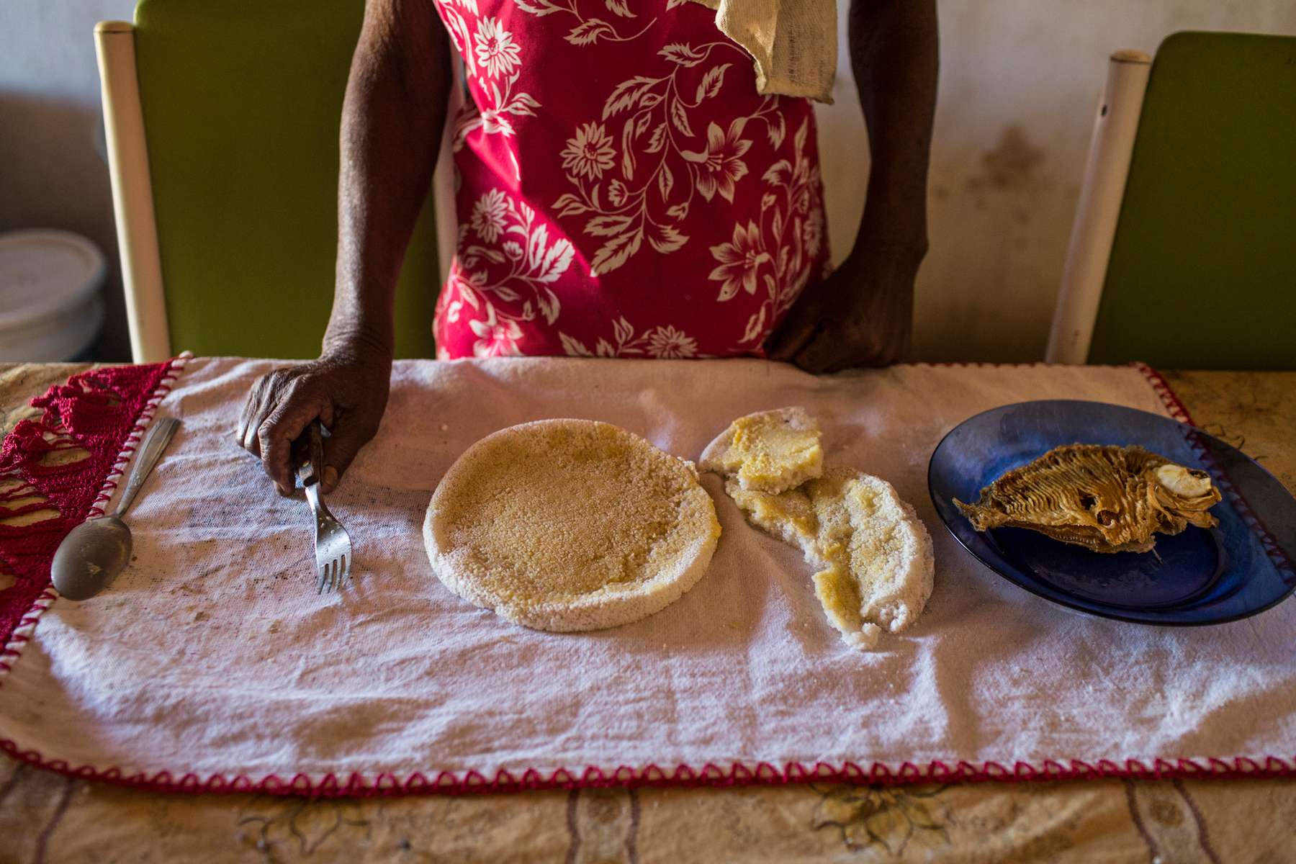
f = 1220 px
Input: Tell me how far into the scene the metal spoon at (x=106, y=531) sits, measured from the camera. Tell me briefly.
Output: Measured from the camera, the metal spoon at (x=106, y=531) is 845 millimetres away.
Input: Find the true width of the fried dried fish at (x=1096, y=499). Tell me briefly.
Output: To fit around the fried dried fish at (x=1096, y=499), the fingers should spread 74 millimetres.
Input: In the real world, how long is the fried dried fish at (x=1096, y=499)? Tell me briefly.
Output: The length of the fried dried fish at (x=1096, y=499) is about 184 millimetres.
